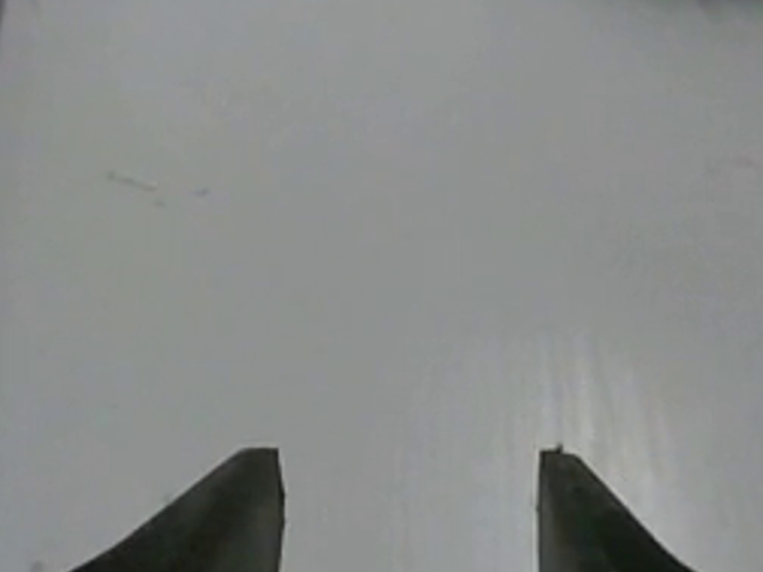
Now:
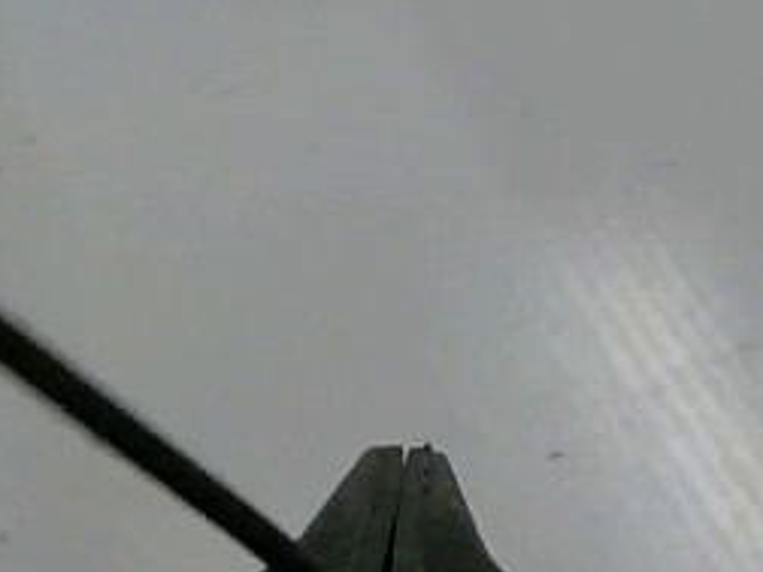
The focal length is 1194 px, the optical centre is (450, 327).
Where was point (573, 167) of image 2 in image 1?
[703, 466]
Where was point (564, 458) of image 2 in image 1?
out of view
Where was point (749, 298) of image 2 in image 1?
out of view
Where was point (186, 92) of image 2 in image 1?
[367, 214]
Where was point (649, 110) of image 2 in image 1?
out of view
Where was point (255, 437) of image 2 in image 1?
out of view
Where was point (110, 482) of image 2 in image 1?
hidden
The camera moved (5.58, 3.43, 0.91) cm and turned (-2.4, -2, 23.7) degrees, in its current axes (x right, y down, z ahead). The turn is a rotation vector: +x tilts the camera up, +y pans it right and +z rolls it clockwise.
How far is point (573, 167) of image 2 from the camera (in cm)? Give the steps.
Same point in image 1: (703, 466)
Lens distortion: small
Without the rotation = (703, 466) rotated by (2.4, 2, -23.7) degrees = (770, 295)
Disparity in x = 770 - 573 = 197 px
Pixels from centre = 770 - 450 = 320 px
Depth = (focal length * move right - pixels from centre * move ahead) / disparity = (1194 * 5.58 - 320 * 0.91) / 197 = (6662.52 - 291.2) / 197 = 6371.32 / 197 = 32.3 cm
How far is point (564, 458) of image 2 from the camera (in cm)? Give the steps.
Same point in image 1: out of view, so can't triangulate
Depth by eye ≈ 28.9 cm
